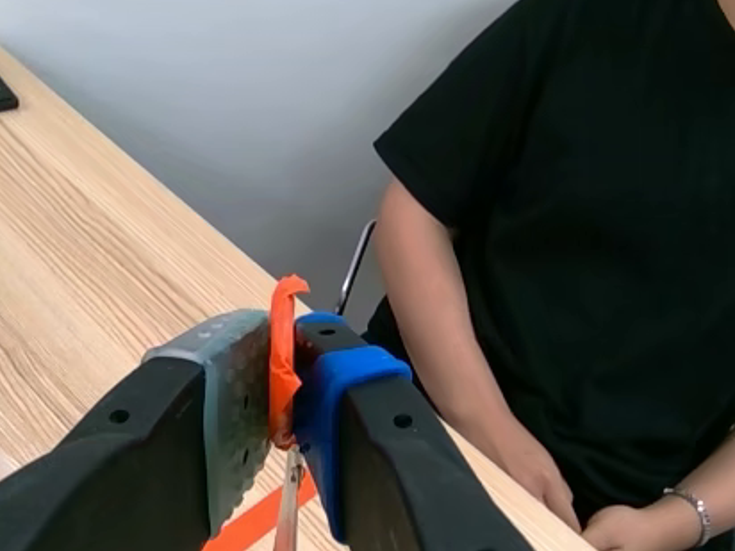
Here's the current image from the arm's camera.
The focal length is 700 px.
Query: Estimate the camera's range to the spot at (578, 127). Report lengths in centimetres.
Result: 62.6cm
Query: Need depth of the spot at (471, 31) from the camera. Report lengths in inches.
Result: 32.4in
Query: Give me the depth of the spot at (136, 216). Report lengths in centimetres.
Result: 62.1cm
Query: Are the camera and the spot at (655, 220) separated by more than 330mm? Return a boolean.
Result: True
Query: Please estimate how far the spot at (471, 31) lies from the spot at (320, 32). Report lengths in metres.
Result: 0.174m
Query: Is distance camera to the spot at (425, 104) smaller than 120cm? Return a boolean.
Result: True
